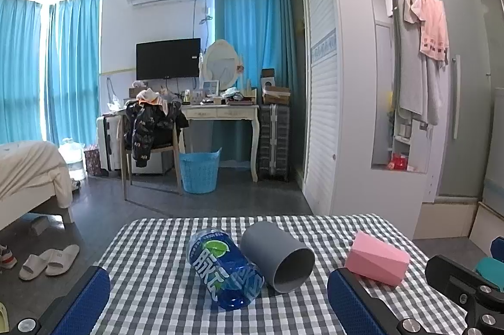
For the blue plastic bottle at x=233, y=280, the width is 0.06 metres.
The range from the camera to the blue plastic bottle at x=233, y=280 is 0.29 metres.
